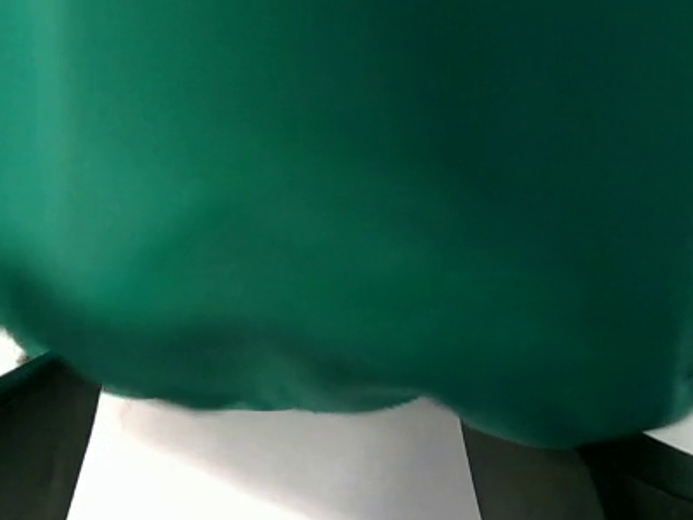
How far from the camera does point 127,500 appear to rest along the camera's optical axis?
0.683ft

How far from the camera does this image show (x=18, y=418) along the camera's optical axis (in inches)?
4.11

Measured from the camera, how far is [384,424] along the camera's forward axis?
0.546 ft

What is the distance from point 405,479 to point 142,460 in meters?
0.08

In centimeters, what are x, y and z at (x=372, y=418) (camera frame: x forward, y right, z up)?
(16.7, 0.6, -3.9)

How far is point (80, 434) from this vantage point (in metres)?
0.13

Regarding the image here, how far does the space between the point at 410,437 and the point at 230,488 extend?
0.06 m

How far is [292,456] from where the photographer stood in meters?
0.18

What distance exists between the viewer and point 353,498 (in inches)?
7.09

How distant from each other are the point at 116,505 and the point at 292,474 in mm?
69

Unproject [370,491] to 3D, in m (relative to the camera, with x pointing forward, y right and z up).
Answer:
(0.177, 0.006, -0.061)

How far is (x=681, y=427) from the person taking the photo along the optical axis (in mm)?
145

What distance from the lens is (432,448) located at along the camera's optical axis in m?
0.17

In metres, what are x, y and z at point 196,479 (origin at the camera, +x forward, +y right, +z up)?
(0.195, -0.044, -0.065)

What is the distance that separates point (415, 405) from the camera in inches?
6.37
